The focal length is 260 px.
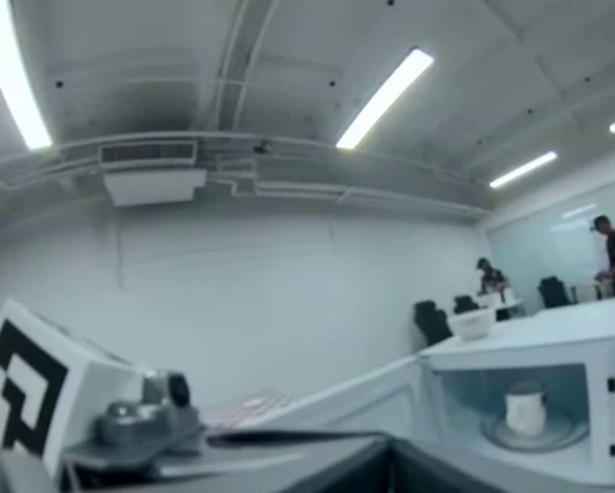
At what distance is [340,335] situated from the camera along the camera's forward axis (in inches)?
127.16

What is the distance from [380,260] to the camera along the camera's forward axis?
3.88 metres

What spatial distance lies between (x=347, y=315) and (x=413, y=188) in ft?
8.35

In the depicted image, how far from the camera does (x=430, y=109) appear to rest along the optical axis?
3.41 meters

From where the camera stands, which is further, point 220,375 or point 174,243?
point 174,243

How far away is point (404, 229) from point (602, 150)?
159.86 inches

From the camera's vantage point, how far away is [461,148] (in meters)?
4.39

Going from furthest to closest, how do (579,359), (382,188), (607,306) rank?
(382,188) > (607,306) > (579,359)

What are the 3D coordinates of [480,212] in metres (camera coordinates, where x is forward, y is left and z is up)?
(4.728, -3.509, 0.899)

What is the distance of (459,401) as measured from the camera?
1.419 feet

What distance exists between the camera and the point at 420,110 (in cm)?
344.8

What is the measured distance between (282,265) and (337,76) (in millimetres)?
2306

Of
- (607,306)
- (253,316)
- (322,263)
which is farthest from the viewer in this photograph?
(322,263)

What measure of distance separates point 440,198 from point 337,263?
2.53 m

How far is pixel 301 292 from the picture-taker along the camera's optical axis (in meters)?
3.33

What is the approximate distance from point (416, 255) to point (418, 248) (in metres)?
0.15

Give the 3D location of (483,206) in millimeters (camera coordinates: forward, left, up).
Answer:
(5007, -3805, 1083)

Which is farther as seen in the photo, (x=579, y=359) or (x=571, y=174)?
(x=571, y=174)

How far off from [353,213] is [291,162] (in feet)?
3.87

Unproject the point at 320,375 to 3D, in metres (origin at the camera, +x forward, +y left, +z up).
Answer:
(2.954, -0.097, -1.564)

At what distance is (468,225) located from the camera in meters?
5.01

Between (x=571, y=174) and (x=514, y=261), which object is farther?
(x=514, y=261)

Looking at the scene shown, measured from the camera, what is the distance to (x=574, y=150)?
10.766ft
